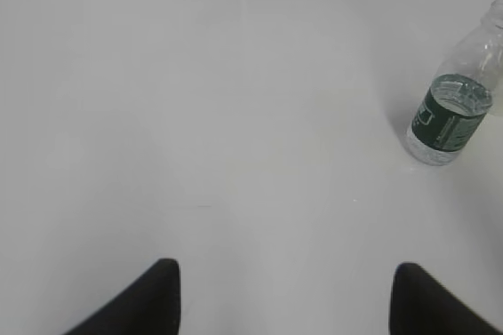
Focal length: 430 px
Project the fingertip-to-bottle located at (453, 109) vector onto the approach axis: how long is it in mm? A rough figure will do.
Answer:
Approx. 277 mm.
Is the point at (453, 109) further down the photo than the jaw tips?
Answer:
No.
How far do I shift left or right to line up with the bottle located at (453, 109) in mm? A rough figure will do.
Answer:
143 mm right.
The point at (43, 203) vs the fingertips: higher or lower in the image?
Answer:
Higher.
